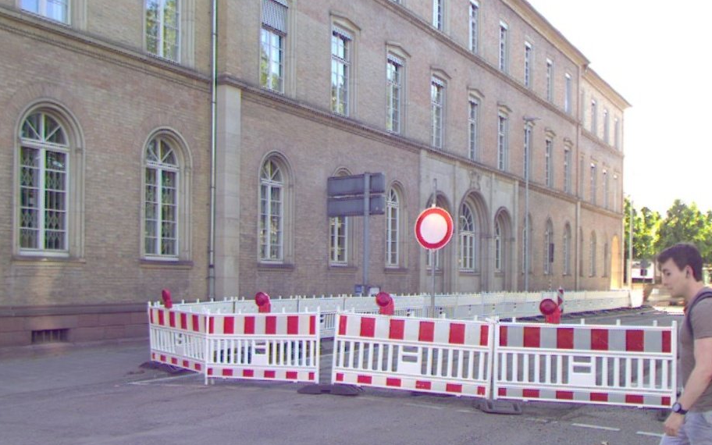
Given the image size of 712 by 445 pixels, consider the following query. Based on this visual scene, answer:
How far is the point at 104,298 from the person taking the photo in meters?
15.5

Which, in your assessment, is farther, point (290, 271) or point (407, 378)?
point (290, 271)

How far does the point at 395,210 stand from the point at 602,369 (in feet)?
42.7

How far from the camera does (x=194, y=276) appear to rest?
17735 millimetres

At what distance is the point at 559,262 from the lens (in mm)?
41527

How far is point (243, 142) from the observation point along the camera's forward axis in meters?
18.9

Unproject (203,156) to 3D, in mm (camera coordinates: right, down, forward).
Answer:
(-3565, -1461, 18115)

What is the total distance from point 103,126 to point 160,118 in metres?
1.65

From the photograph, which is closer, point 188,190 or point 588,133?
point 188,190

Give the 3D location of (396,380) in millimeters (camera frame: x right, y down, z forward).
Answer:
(525, 1972, 9873)

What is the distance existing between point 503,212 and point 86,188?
74.6ft

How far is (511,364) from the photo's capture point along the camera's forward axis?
14.1m

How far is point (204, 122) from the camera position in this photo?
59.6 feet

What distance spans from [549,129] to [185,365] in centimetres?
3082

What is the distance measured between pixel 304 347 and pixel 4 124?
7.11 meters

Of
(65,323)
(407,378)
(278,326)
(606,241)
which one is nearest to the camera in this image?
(407,378)

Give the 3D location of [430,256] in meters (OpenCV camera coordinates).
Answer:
(2.85, 1.27, 29.31)

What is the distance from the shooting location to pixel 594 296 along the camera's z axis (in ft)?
130

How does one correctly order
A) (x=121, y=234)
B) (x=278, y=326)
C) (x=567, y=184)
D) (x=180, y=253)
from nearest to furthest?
(x=278, y=326)
(x=121, y=234)
(x=180, y=253)
(x=567, y=184)

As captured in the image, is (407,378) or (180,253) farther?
(180,253)

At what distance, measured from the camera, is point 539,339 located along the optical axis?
939 centimetres

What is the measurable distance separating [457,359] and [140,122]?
322 inches

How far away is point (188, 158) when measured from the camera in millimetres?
17711
